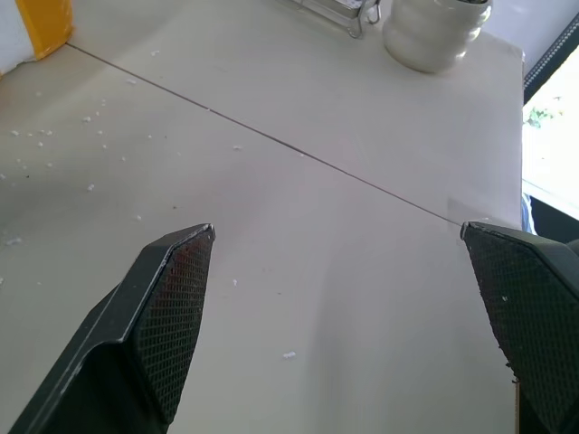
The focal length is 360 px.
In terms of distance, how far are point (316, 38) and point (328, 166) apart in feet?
0.73

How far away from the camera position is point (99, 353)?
55 millimetres

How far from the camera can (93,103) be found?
0.973ft

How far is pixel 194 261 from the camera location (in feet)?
0.28

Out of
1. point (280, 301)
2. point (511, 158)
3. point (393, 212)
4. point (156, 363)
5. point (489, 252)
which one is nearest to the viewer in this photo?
point (156, 363)

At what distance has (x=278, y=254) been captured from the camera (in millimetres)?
249

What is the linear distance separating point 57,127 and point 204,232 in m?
0.25

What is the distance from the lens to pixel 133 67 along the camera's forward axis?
335 mm

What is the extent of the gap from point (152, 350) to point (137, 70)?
33.6cm

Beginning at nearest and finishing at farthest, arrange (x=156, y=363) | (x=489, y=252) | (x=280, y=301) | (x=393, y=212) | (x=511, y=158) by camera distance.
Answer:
(x=156, y=363) → (x=489, y=252) → (x=280, y=301) → (x=393, y=212) → (x=511, y=158)

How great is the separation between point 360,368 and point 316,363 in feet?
0.09

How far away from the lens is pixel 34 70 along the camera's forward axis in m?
0.30

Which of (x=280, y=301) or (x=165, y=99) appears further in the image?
(x=165, y=99)

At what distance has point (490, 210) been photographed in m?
0.34

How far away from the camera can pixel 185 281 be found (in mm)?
79

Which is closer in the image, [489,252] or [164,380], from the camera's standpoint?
[164,380]

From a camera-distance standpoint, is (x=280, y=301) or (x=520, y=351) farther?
(x=280, y=301)

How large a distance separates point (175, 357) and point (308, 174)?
9.76 inches

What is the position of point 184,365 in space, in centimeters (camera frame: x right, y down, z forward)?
(-2.2, 3.2, 7.5)

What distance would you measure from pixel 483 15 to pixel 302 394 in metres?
0.46

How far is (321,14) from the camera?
460 millimetres

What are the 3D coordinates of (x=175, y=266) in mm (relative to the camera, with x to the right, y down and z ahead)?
(-23, 10, 74)

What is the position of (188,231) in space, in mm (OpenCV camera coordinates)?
(-25, 4, 91)
